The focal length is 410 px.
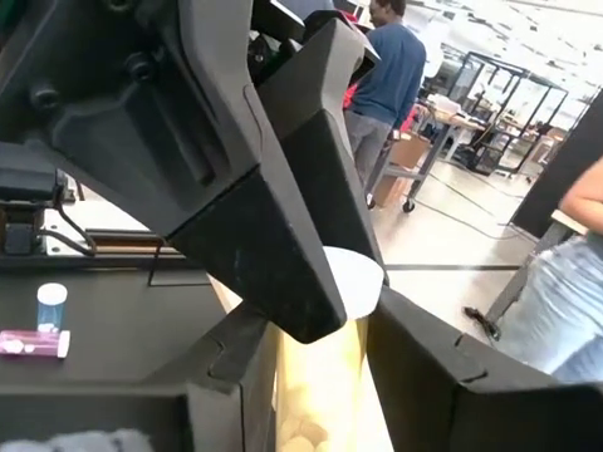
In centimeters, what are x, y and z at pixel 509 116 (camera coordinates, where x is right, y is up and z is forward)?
(249.3, 132.2, 501.1)

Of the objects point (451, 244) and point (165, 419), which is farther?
point (451, 244)

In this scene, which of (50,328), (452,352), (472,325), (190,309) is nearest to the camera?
(452,352)

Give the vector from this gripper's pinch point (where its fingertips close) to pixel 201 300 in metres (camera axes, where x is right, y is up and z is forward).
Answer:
(-0.146, -0.087, 0.459)

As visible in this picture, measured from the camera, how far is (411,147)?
3.604 meters

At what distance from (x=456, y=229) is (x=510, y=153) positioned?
1.876 metres

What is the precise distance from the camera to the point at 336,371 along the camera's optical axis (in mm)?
87

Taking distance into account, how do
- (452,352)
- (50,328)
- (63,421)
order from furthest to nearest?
(50,328) > (452,352) > (63,421)

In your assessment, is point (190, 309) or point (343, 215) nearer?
point (343, 215)

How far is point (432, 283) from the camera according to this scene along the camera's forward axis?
114.25 inches

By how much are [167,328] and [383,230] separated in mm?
3042

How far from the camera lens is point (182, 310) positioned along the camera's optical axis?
53.7cm

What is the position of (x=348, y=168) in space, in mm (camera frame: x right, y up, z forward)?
(13, 16, 115)

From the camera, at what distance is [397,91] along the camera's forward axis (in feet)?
7.332

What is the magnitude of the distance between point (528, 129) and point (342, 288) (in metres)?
5.761

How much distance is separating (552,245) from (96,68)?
9.255 feet

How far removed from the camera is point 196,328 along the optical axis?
520 millimetres

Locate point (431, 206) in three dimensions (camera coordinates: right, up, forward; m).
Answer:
(1.389, 0.209, 4.445)

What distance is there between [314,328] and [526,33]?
5.735m

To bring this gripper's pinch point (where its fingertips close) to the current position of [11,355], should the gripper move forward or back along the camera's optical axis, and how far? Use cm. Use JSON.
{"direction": "forward", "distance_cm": 27.8}

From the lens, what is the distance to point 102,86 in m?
0.076

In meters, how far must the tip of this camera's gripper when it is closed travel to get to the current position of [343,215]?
0.023

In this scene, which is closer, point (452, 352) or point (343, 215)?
point (452, 352)

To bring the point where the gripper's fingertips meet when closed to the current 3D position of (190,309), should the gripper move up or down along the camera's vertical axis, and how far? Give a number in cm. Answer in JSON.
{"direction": "down", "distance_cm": 9.5}

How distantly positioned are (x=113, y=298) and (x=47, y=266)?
3.71 inches

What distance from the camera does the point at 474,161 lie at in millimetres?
5511

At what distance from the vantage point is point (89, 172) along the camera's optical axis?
0.276ft
